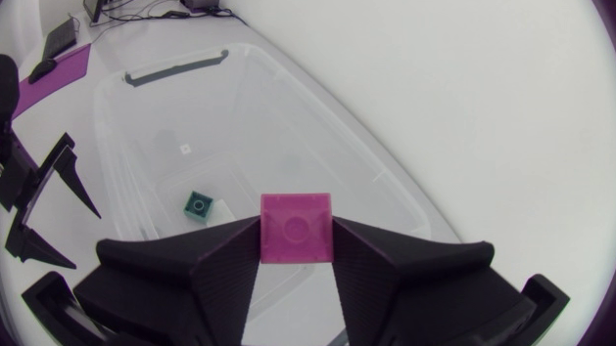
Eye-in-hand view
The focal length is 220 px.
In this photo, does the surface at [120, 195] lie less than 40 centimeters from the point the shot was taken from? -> yes
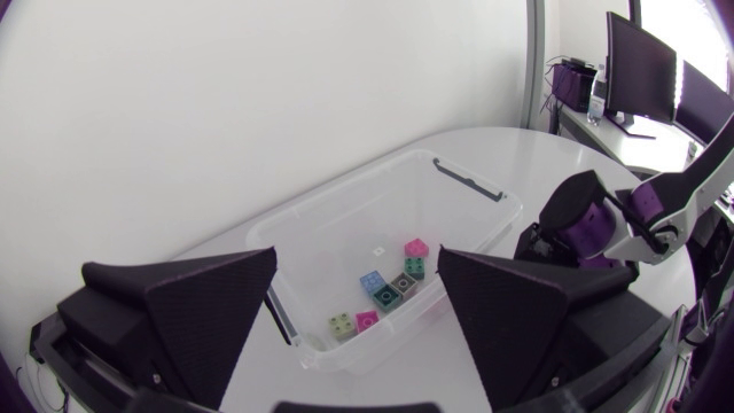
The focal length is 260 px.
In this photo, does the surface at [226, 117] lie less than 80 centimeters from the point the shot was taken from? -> yes
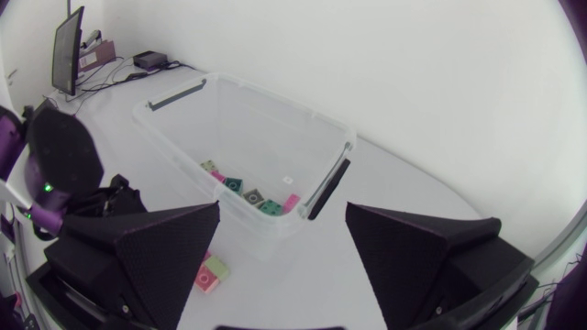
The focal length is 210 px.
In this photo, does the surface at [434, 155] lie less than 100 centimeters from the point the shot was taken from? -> yes
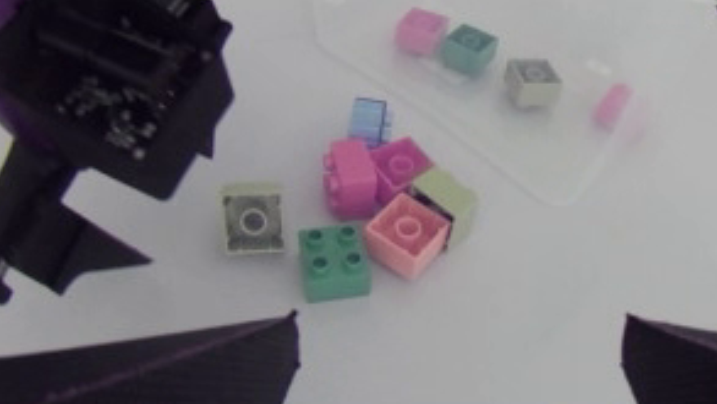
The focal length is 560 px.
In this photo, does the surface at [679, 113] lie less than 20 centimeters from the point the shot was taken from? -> no
